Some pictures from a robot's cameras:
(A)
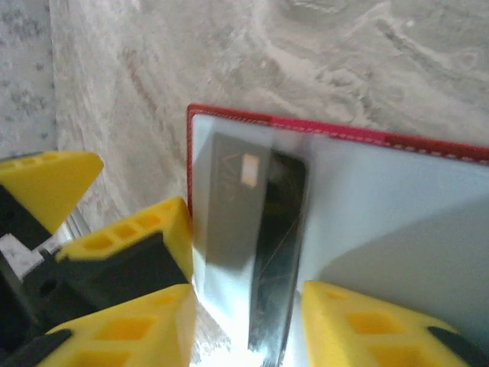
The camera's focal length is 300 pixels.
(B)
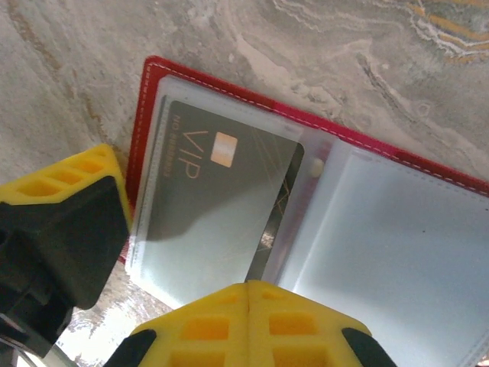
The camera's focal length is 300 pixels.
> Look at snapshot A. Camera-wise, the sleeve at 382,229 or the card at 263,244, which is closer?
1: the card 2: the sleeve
2
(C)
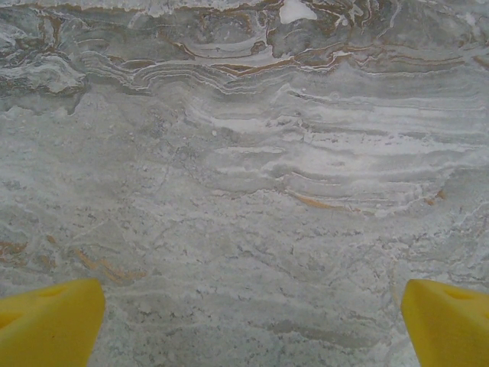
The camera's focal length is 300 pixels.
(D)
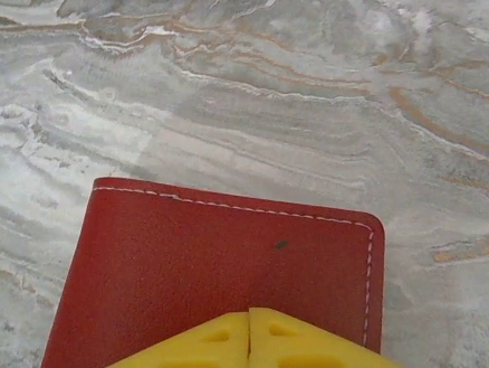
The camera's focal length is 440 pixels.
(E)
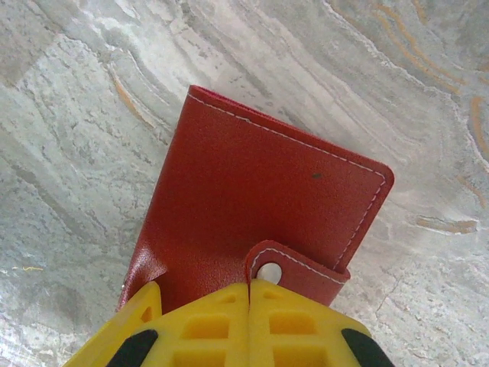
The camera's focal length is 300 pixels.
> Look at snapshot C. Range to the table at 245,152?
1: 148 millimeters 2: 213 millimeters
1
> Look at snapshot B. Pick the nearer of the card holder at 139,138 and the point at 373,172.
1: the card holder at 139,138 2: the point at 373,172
2
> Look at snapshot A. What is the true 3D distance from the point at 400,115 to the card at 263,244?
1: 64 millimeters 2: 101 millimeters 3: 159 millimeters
1
